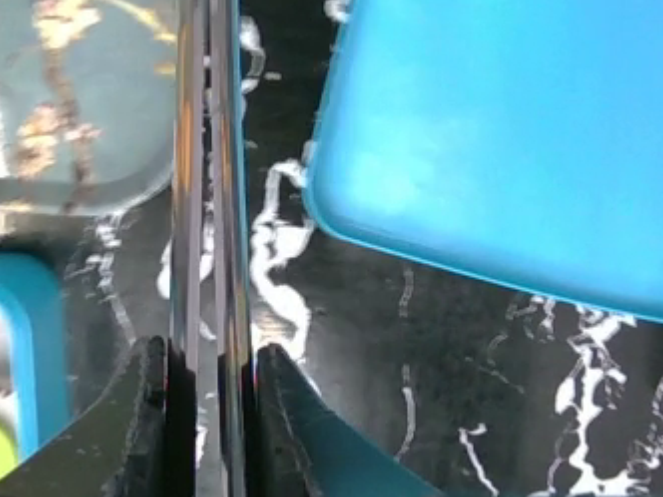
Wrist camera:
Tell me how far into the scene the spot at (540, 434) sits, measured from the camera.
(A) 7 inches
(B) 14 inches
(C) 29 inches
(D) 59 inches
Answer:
B
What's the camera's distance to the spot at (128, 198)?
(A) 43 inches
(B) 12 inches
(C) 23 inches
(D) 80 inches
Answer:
B
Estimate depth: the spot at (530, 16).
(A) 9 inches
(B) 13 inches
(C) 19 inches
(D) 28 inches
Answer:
B
